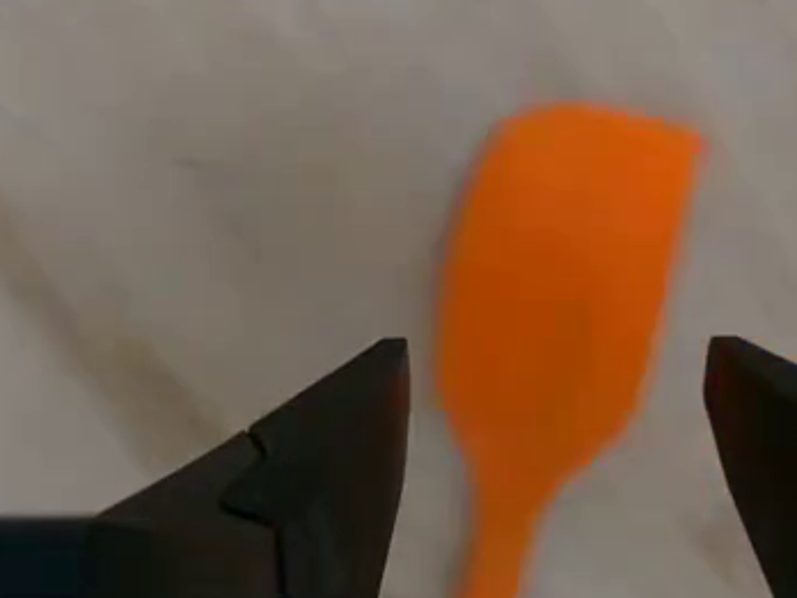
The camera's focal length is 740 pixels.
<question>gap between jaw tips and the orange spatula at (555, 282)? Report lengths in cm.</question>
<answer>around 2.3 cm</answer>
